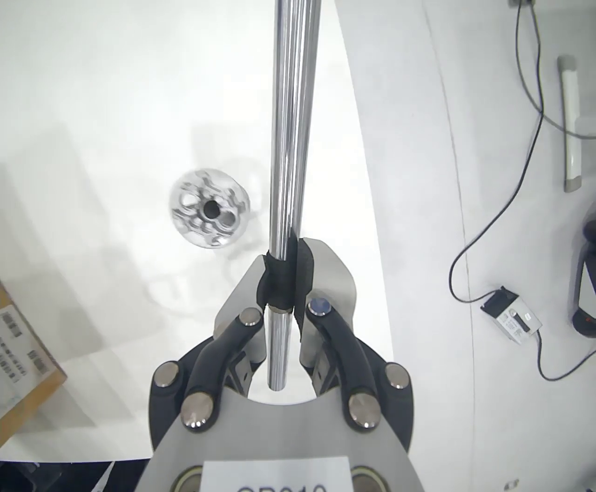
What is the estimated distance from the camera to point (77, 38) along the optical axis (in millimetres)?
174

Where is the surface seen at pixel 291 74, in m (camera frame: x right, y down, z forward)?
(0.000, -0.060, 0.077)

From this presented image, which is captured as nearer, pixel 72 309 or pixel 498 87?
pixel 72 309

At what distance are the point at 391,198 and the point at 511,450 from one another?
162.6 centimetres

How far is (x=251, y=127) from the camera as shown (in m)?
0.20

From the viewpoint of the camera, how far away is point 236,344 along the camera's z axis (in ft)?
0.25

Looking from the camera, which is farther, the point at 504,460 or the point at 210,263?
the point at 504,460

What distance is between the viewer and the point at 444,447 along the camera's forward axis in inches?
42.17

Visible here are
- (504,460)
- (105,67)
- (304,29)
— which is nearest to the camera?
(304,29)

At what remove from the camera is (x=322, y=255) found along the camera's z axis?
0.11m

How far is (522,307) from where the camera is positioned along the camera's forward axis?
0.83m

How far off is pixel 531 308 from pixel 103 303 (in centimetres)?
143.3

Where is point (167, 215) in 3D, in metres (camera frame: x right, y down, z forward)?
(-0.124, -0.028, 0.225)

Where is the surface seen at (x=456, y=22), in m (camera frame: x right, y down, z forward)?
(0.556, -0.750, 0.666)

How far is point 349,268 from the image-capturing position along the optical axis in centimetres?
24.7

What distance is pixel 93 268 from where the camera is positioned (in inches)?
9.36

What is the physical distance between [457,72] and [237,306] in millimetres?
1046

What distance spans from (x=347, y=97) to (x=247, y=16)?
10.9cm

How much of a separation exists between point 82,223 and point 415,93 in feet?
3.08

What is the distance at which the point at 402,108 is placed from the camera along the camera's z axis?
728 mm

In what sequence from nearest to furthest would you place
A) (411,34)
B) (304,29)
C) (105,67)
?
(304,29)
(105,67)
(411,34)

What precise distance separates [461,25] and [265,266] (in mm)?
1104

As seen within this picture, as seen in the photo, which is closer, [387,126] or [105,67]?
[105,67]
